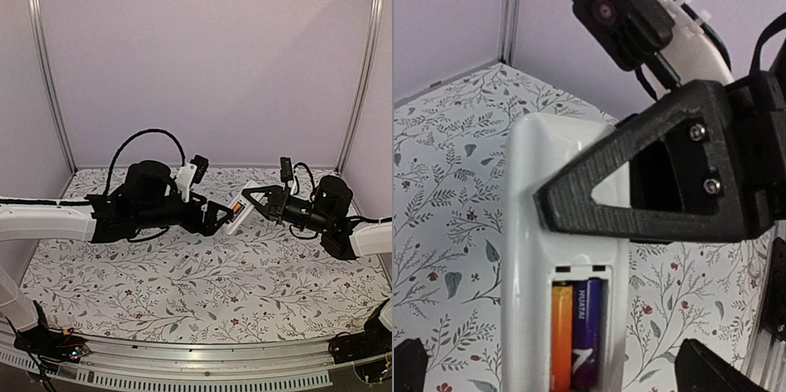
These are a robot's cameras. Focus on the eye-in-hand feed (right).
### how much left or right till im lined up with the orange-red battery seen at (561, 338)
right 0.004 meters

### how much left or right till im lined up with the white remote control seen at (536, 221)
left 0.005 meters

### how much left or right till im lined up with the dark purple-black battery seen at (588, 335)
right 0.013 meters

